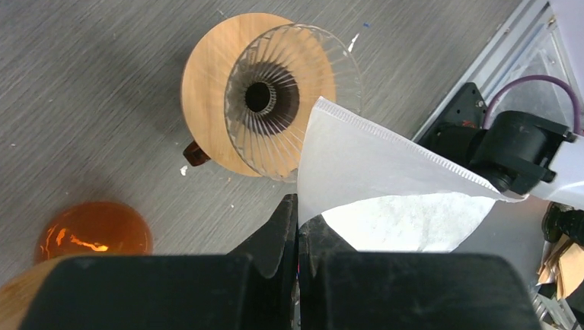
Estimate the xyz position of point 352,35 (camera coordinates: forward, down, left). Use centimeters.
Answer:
(37.4, -14.9, -7.0)

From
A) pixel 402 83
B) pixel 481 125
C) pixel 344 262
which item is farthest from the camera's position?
pixel 481 125

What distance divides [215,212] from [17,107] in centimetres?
18.6

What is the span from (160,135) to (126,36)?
0.089m

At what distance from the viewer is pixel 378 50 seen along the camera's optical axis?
15.48 inches

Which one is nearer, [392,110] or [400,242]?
[400,242]

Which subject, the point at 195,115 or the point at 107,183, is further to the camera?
the point at 107,183

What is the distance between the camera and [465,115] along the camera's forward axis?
0.467m

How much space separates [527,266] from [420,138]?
41.2 centimetres

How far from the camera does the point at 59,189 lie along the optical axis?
284 millimetres

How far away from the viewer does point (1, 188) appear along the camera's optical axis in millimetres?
267

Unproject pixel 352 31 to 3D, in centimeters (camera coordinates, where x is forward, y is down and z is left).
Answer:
(37.3, -15.3, -6.9)

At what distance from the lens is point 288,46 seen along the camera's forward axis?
0.243 meters

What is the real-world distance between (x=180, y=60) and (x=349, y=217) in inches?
9.45

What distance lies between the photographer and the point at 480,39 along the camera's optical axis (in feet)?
1.518

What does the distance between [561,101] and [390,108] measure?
0.400m

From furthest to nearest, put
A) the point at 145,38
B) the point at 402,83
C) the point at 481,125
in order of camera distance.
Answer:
the point at 481,125 → the point at 402,83 → the point at 145,38

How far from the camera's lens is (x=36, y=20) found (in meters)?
0.256

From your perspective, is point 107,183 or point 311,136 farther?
point 107,183

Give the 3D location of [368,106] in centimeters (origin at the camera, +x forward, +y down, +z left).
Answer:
(40.3, -7.2, -9.5)

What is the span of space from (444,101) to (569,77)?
0.321 meters

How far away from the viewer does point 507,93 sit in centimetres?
50.6

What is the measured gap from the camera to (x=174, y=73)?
0.304 metres
